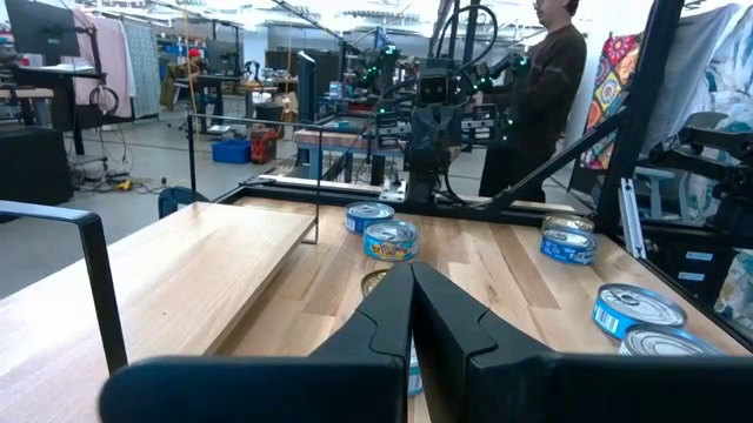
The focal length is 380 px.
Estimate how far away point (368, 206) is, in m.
0.685
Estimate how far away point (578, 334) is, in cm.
41.5
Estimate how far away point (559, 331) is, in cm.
41.7
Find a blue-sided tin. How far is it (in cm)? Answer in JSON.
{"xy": [391, 236], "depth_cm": 55.4}
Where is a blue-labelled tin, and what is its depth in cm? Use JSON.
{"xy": [631, 306], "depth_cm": 41.8}
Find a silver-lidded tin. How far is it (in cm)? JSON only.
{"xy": [654, 341], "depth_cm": 35.9}
